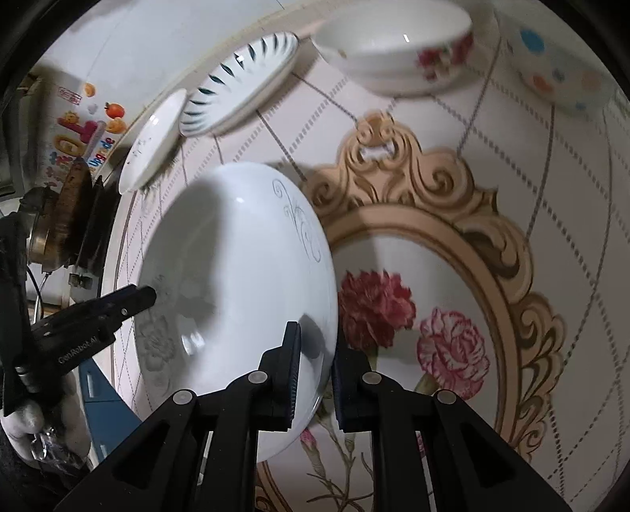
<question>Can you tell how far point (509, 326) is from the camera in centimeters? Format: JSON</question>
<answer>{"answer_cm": 8.9}</answer>
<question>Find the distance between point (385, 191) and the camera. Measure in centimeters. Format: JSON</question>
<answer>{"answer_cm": 13.6}</answer>
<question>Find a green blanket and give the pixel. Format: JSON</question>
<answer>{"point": null}</answer>
